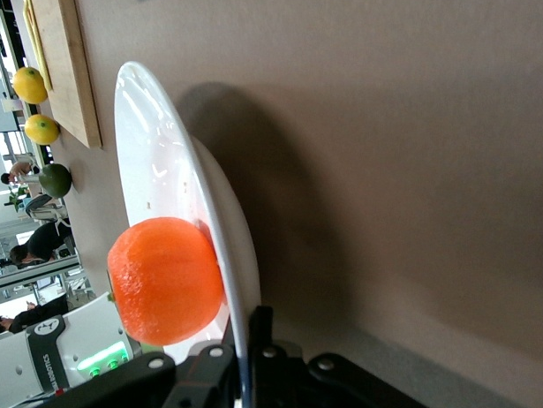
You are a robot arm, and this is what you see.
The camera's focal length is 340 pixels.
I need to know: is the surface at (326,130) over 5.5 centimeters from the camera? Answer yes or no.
Yes.

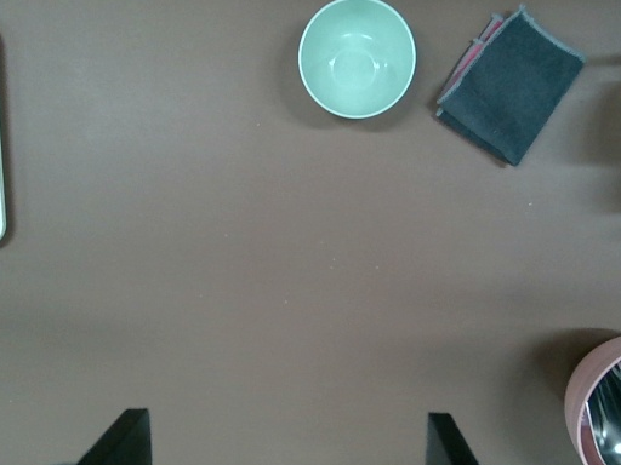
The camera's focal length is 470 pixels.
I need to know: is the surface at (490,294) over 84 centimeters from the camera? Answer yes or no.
No.

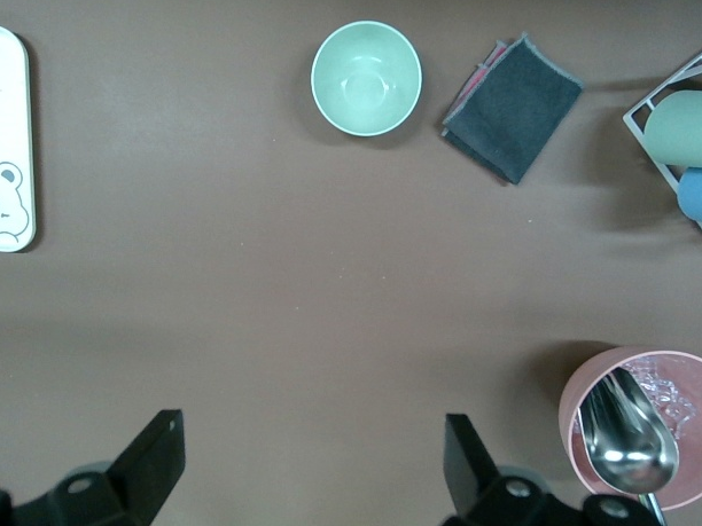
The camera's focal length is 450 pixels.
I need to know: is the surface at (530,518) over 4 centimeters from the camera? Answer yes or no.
Yes.

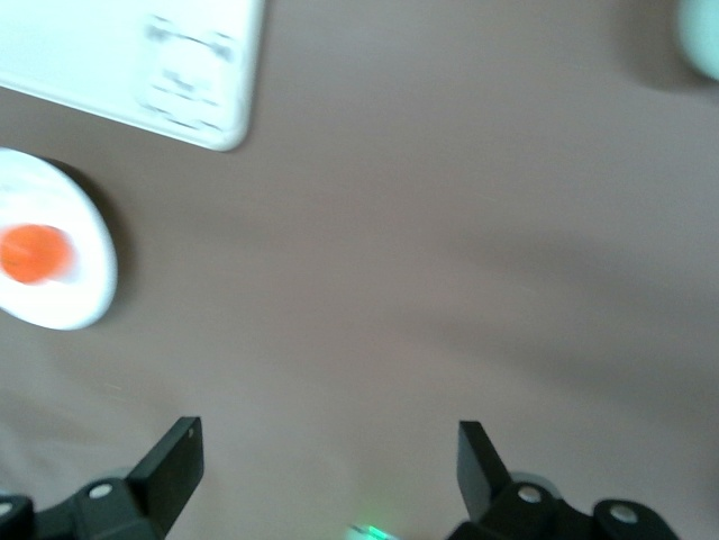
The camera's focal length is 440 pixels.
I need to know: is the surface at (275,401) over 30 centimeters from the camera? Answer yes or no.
Yes.

